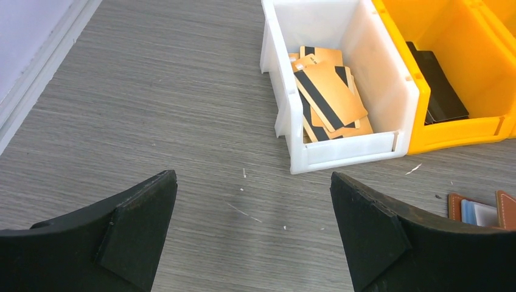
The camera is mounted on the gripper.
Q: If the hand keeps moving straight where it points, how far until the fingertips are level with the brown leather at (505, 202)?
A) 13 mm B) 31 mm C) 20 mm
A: B
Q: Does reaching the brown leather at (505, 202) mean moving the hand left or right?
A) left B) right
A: B
